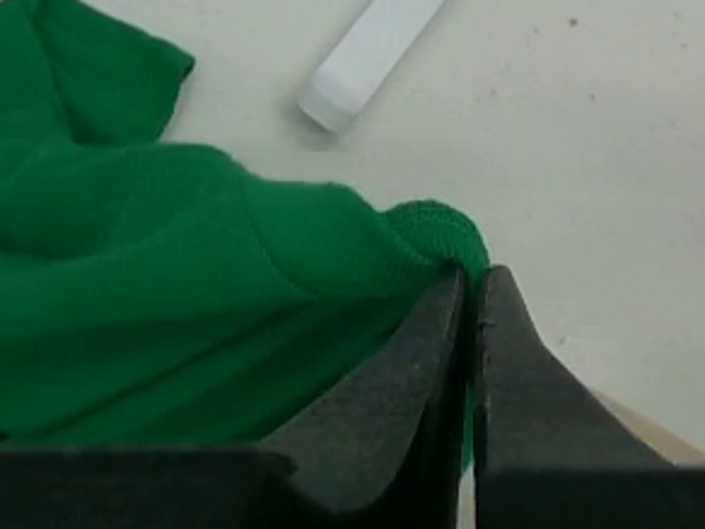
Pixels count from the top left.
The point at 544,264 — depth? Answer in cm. 48 centimetres.
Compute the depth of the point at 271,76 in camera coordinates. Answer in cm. 48 centimetres.
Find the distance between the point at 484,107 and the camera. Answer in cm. 50 centimetres.
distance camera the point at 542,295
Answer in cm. 48 centimetres.
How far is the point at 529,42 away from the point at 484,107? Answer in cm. 5 centimetres.
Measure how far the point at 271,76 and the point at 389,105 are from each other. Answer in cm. 6 centimetres.
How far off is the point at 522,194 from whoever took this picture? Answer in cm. 49 centimetres.
